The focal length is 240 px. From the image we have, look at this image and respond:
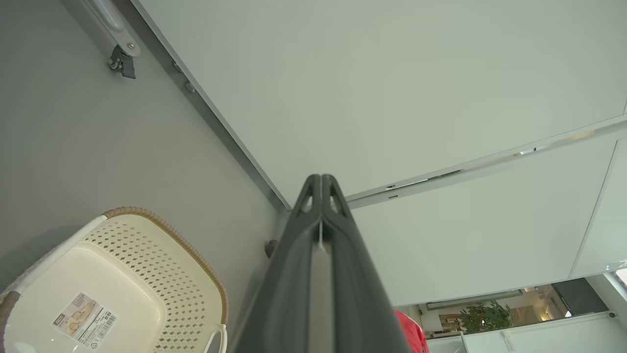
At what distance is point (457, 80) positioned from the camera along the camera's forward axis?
2.059 ft

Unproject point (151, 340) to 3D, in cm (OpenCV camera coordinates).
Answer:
(-30.9, 32.8, 43.8)

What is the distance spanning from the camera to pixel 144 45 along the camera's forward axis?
63.3 cm

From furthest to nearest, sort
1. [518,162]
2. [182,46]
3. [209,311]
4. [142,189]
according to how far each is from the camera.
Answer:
[518,162]
[182,46]
[142,189]
[209,311]

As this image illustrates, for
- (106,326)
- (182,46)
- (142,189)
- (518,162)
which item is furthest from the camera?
(518,162)

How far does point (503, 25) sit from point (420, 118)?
0.930ft

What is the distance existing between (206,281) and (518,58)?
0.88 meters

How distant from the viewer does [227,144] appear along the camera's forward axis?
846mm

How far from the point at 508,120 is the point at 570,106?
162mm

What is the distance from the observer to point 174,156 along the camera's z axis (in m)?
0.63

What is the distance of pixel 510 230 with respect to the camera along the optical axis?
933mm

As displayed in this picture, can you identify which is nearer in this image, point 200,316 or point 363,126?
point 200,316

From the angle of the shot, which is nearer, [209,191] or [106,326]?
[106,326]

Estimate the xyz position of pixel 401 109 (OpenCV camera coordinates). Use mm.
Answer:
(255, -173, 691)

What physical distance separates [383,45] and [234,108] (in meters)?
0.46

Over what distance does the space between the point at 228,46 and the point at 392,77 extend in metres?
0.44

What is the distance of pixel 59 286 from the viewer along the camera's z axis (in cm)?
34.3

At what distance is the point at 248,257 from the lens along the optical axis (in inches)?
30.16

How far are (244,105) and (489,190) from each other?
2.884ft

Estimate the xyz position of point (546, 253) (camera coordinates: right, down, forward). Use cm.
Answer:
(102.2, 37.0, 100.0)

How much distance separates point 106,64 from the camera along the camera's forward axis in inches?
20.68

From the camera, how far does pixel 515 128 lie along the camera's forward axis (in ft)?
2.25

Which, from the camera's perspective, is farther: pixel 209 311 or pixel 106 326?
pixel 209 311
